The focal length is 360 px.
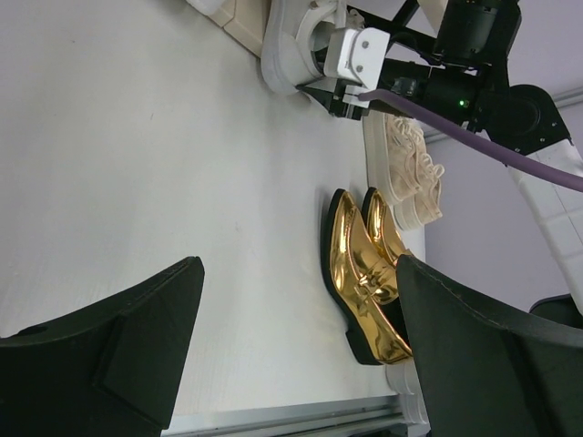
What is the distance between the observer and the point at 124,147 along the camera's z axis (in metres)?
0.325

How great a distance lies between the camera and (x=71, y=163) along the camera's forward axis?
0.288 meters

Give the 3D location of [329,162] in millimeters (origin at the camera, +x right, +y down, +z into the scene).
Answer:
(56, -95, 597)

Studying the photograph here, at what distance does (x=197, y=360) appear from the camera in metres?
0.352

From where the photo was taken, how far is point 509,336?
0.069m

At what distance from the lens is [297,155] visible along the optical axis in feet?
1.744

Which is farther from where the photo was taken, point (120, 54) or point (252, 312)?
point (252, 312)

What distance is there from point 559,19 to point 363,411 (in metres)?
0.807

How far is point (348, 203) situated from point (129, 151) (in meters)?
0.320

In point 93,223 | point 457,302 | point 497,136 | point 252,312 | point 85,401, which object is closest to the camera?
point 85,401

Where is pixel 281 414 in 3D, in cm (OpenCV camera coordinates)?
(-1.9, 24.2, 43.6)

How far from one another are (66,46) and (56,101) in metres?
0.052

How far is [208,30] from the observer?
42.5cm

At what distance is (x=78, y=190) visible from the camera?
0.950ft

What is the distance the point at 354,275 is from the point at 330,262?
41 millimetres

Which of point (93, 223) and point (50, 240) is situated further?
point (93, 223)

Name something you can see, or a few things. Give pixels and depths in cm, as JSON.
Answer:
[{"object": "gold loafers", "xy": [364, 272], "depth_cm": 53.4}]

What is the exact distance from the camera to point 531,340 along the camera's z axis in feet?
0.206
